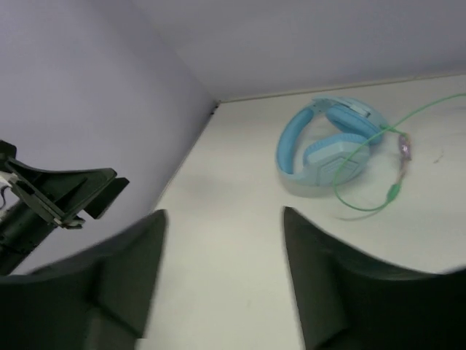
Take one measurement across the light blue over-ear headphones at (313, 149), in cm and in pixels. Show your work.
Physical span ≈ 18.2 cm
Opposite edges: (287, 178), (359, 101)
Span in pixels = √((359 − 287)² + (178 − 101)²) = 105 px
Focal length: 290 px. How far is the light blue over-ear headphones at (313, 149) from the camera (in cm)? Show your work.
Distance from the camera = focal length × physical span ÷ span in pixels = 290 × 18.2 ÷ 105 = 50.3 cm
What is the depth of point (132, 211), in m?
0.854
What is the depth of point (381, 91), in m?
0.592
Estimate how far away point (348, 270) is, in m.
0.069
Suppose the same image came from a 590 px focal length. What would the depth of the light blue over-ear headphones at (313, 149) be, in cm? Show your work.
Distance from the camera = focal length × physical span ÷ span in pixels = 590 × 18.2 ÷ 105 = 102.3 cm
